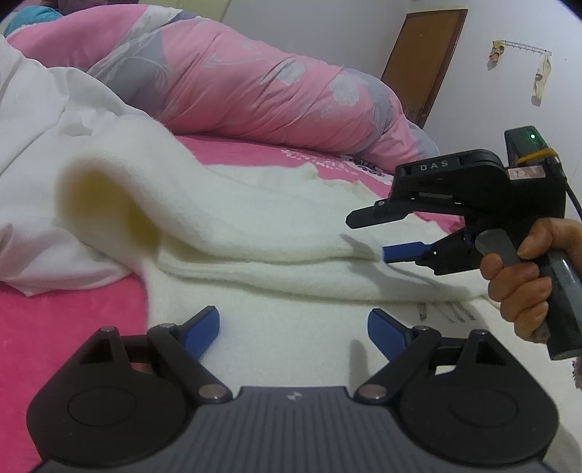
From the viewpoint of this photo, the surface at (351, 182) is 20.4 in away.
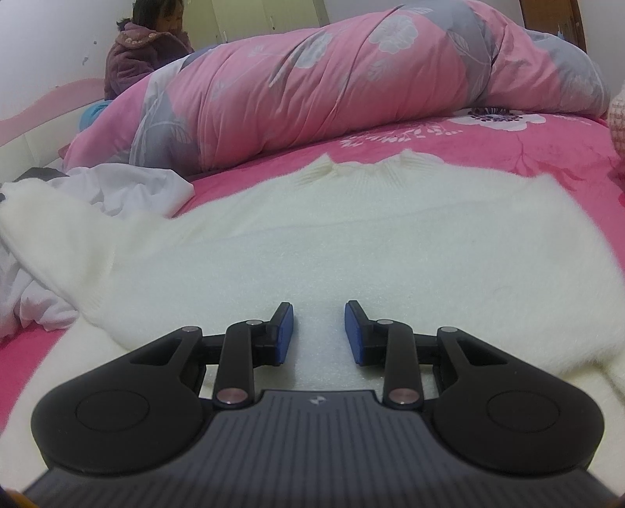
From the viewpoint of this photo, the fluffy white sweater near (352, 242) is 8.3 in away.
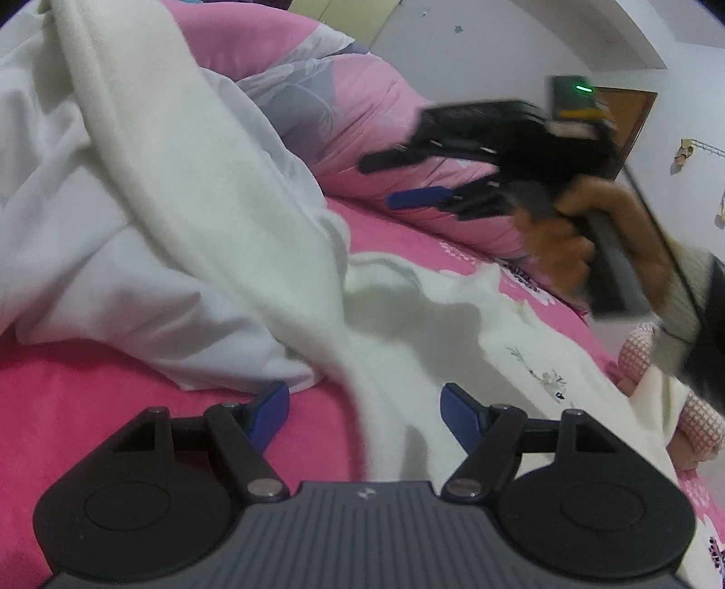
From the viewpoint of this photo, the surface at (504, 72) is 75.8 in away.
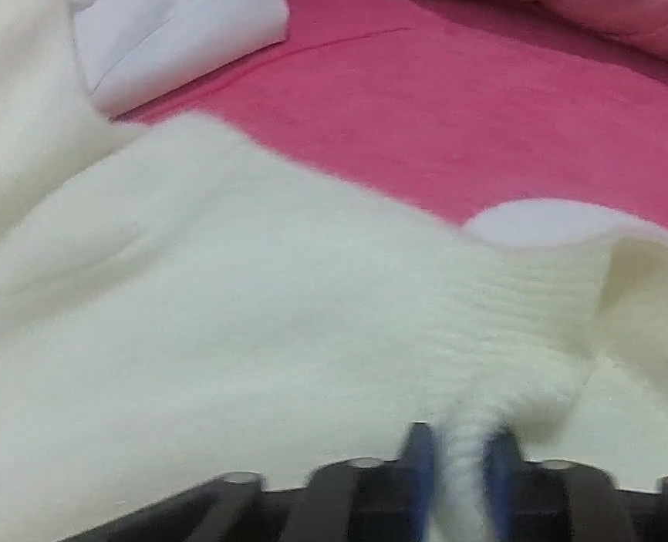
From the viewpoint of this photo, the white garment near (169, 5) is 11.5 in away.
